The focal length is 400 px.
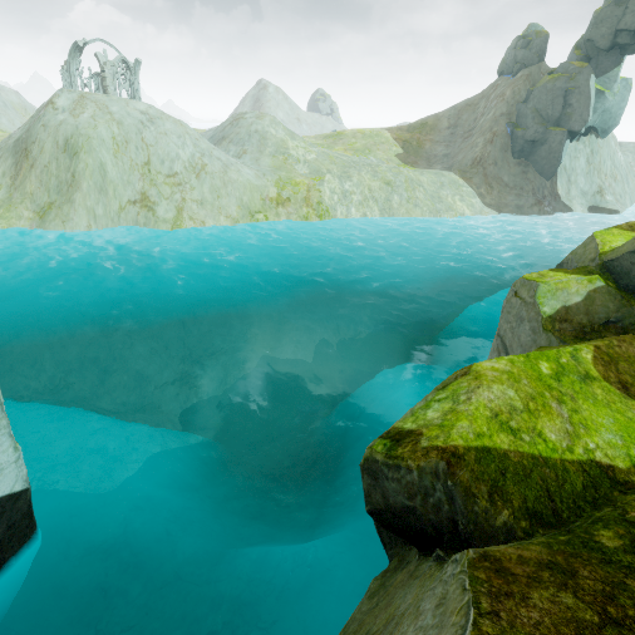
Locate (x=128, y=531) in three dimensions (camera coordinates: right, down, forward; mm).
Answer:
(-4960, 5527, 10636)

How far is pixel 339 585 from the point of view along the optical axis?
353 inches

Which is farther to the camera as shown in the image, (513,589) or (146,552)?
(146,552)

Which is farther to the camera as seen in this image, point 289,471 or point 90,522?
point 289,471

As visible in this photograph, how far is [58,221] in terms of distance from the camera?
1015 inches

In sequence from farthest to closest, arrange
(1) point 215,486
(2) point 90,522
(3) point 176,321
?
(3) point 176,321 → (1) point 215,486 → (2) point 90,522

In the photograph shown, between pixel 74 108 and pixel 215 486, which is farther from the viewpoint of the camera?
pixel 74 108

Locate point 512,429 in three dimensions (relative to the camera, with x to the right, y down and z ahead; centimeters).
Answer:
(257, 145, 566)

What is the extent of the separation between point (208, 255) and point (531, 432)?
2532cm

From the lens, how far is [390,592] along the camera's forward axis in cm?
625

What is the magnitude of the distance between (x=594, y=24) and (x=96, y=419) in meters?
56.1

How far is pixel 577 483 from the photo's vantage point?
537 cm

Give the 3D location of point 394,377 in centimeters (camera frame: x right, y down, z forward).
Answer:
(323, 245, 1767)

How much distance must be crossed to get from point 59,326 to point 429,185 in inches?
1357

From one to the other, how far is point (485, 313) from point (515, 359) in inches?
704

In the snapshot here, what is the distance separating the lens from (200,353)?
81.4 ft

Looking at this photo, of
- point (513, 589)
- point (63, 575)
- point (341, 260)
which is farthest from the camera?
point (341, 260)

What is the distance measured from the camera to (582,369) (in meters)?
7.00

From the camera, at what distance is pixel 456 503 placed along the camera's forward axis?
4.99 metres

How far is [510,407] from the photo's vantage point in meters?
5.90

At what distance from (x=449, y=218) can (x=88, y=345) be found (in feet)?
105

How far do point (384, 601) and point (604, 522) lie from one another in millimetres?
3165

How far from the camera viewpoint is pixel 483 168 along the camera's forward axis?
43.8m
